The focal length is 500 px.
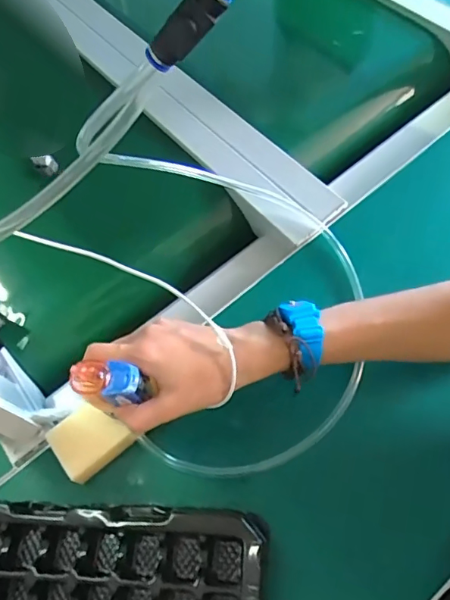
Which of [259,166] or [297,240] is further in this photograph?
[259,166]

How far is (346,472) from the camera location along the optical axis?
42.9cm

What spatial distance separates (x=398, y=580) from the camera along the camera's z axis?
39.0 centimetres

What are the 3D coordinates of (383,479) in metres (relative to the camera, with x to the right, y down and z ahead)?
(0.136, 0.153, 0.423)

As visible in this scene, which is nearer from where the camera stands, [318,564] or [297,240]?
[318,564]

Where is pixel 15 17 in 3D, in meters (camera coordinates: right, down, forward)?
(-0.274, -0.370, 0.648)

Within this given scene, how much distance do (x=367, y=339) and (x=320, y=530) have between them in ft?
0.531

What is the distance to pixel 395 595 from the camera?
0.385 metres

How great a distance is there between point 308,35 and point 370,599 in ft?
2.637

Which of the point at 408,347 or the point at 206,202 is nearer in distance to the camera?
the point at 408,347

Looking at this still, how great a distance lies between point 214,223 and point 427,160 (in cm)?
27.3

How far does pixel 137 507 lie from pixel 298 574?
14.2 cm

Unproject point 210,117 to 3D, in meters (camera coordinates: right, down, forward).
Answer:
(-0.017, -0.231, 0.621)

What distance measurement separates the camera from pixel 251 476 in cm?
42.9

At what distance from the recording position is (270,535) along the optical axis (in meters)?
0.411

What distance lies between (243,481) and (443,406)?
0.185 metres

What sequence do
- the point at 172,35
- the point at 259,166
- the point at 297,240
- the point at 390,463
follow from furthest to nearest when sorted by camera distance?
the point at 259,166, the point at 297,240, the point at 390,463, the point at 172,35

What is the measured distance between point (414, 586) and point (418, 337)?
0.629 ft

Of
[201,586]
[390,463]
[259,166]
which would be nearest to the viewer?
[201,586]

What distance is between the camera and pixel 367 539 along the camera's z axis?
406 mm

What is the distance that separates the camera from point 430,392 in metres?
0.433

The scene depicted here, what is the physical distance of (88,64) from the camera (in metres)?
0.717

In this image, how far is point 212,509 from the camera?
421 millimetres
